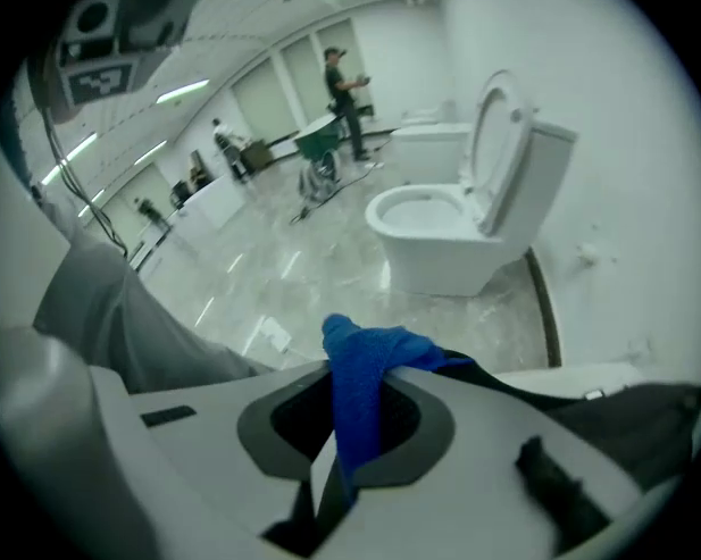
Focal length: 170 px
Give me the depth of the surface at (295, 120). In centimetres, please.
300.9 centimetres

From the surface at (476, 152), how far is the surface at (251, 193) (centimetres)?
322.6 centimetres

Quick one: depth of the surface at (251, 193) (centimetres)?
256.2 centimetres

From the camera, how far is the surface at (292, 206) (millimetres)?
1751 millimetres

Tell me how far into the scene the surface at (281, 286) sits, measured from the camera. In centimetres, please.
107.9 centimetres

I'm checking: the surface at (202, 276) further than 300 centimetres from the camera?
no

